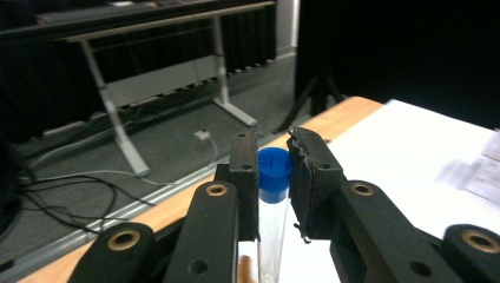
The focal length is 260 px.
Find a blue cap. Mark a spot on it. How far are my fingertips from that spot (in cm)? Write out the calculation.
Where the fingertips would meet: at (273, 156), depth ≈ 11.2 cm
Blue cap: at (275, 162), depth ≈ 9.6 cm
Ahead = object depth - fingertip depth = 9.6 - 11.2 = -1.6 cm
Right of the fingertips ≈ -0.1 cm
Down from the fingertips ≈ 0.1 cm
Distance = sqrt(ahead^2 + right^2 + down^2) = sqrt((-1.6)^2 + (-0.1)^2 + 0.1^2) = 1.6 cm
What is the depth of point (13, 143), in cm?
162.1
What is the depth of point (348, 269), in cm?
6.7
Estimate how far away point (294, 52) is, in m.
2.838
